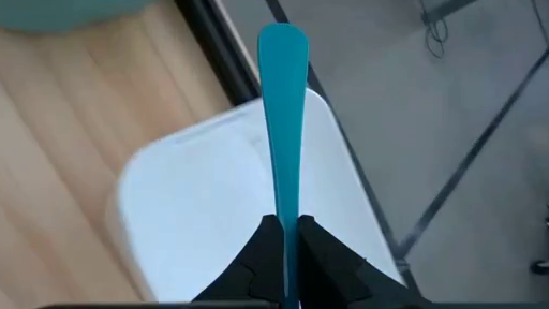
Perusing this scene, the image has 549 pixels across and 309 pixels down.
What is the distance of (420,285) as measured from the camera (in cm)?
177.7

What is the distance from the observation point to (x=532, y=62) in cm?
339.7

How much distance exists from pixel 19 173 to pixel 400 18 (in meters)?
2.258

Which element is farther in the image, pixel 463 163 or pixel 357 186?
pixel 463 163

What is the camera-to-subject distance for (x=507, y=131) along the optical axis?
280.5 centimetres

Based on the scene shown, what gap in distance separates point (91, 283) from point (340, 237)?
0.486 feet

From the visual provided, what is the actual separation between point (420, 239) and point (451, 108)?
0.952 m

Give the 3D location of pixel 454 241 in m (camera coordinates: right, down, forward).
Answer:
(1.052, 0.514, 2.046)

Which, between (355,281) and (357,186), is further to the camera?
(357,186)

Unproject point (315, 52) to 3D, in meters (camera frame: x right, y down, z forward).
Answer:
(0.184, -0.460, 1.595)

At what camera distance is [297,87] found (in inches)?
4.99

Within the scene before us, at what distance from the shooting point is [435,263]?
1.894 meters

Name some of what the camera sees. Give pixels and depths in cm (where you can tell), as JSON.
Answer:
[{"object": "white bin", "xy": [219, 211]}, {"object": "blue handle", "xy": [287, 168], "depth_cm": 11.3}]

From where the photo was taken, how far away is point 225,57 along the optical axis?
0.842ft

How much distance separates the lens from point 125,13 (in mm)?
225

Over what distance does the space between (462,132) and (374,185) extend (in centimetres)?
103.3

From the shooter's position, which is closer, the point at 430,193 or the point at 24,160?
the point at 24,160

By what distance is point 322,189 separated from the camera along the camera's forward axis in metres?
0.211
